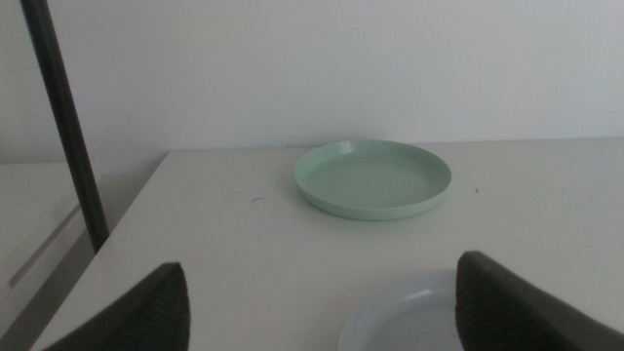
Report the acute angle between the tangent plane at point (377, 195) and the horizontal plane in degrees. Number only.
1
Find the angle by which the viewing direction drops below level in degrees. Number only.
26
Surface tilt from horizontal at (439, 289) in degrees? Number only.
38
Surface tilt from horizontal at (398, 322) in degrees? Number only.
1
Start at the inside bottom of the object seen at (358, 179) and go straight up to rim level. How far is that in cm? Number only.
1.6
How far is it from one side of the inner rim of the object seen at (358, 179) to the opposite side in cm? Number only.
17.8
